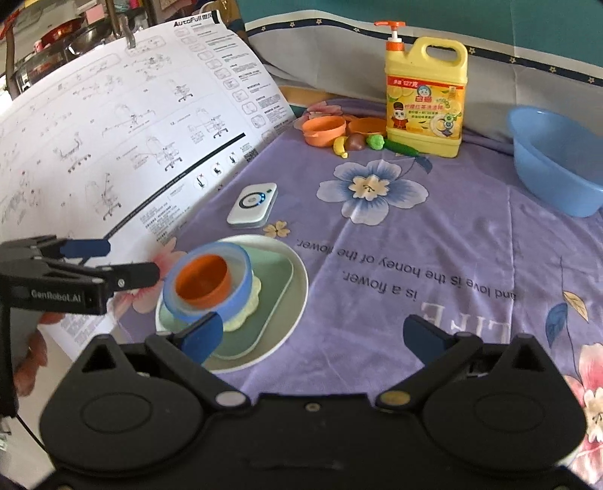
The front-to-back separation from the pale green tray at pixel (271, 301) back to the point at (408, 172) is 16 centimetres.
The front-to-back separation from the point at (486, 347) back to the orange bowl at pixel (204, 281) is 22 centimetres.
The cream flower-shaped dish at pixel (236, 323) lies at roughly 28 centimetres from the camera.
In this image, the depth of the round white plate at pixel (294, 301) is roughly 28 centimetres.
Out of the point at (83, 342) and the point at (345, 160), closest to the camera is the point at (83, 342).
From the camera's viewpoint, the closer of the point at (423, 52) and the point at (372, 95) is the point at (423, 52).
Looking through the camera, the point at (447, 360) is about 7 centimetres away.
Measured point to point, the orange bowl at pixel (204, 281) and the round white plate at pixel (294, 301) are 10 centimetres apart.
